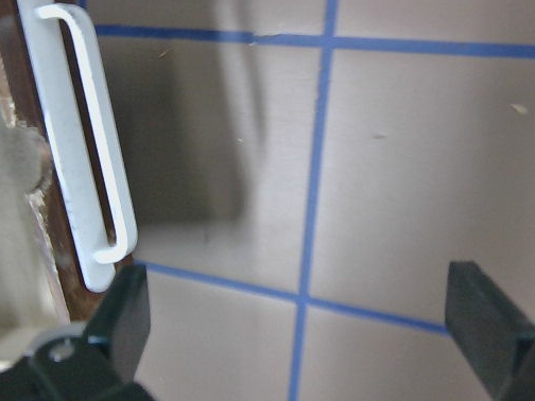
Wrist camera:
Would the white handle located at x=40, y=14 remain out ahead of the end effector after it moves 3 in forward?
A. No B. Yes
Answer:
B
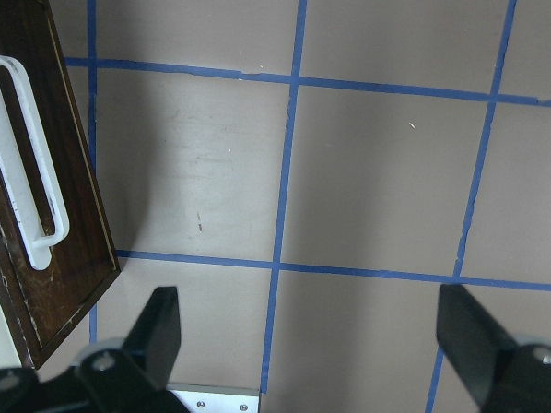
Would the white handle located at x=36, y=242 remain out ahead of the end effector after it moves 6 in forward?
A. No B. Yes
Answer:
B
